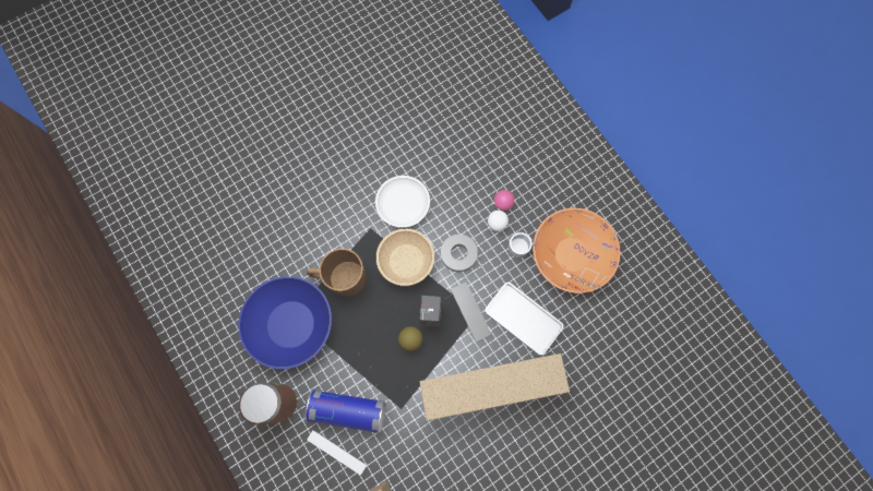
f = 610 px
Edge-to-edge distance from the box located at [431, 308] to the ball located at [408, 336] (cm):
1cm
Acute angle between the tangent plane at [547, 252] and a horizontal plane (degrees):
38°
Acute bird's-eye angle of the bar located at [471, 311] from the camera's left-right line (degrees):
65°
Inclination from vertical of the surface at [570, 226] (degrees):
52°
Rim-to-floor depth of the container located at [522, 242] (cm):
3cm
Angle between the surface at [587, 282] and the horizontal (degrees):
42°
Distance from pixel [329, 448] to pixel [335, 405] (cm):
9cm
